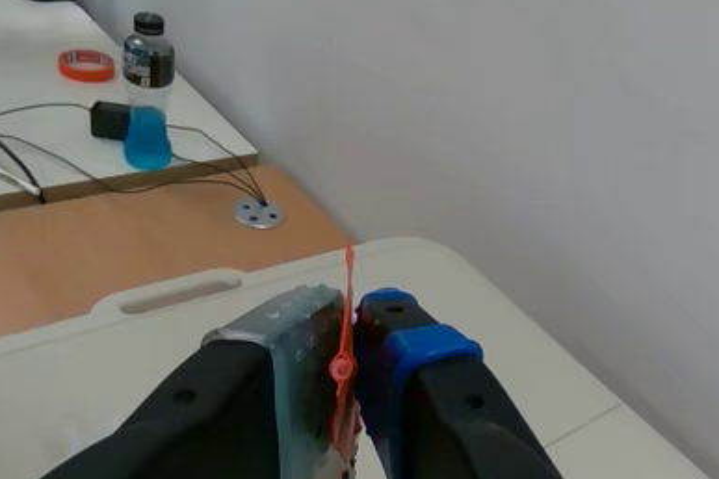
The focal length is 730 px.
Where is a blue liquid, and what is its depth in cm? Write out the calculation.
Location: (147, 147)
Edge pixels: (148, 108), (148, 169)
Span in the image = 169 - 108 = 61 px
Real span: about 8.9 cm
Distance = focal length * real span / span in the image = 730 * 8.9 / 61 = 106.5 cm
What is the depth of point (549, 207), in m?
0.794
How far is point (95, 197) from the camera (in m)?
1.017
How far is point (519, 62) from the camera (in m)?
0.768
